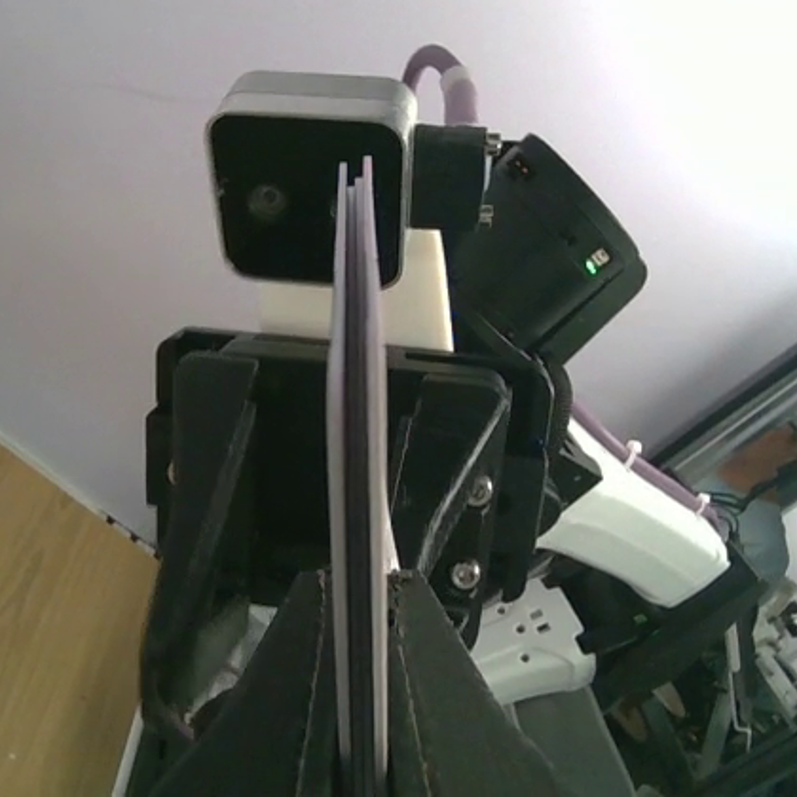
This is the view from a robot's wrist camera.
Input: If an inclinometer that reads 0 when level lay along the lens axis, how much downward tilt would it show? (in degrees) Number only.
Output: 15
